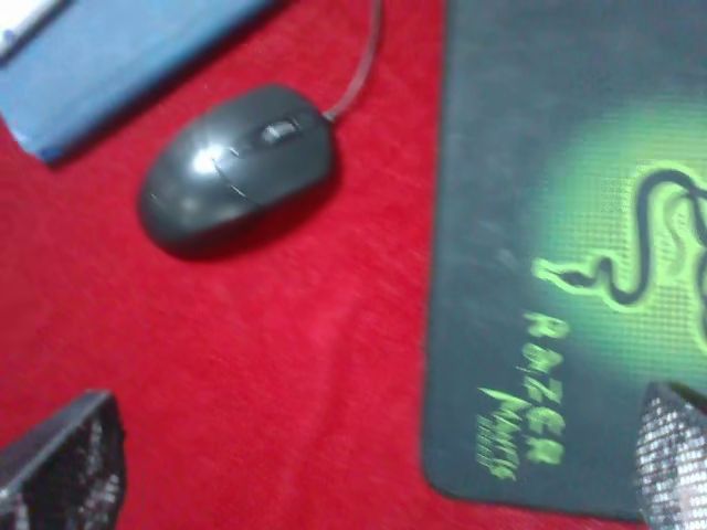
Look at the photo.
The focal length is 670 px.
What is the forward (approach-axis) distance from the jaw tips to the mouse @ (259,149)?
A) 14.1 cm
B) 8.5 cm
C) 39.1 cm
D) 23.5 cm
D)
